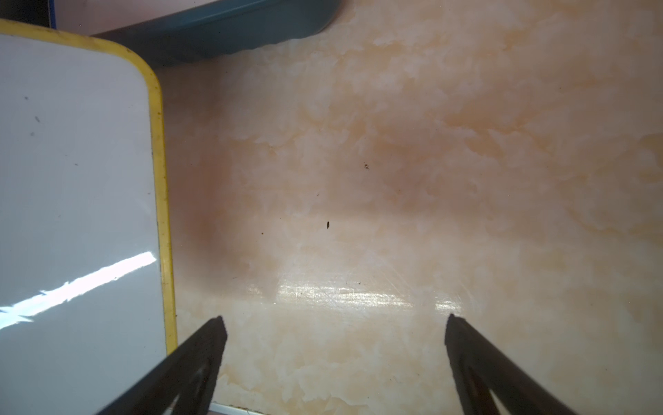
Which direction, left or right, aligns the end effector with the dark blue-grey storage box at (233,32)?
left

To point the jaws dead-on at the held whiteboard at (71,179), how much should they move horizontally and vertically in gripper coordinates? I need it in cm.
left 12.8 cm; up 4.7 cm

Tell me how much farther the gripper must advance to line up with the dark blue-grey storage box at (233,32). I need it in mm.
166 mm

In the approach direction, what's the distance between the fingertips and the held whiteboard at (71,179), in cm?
4.2 cm

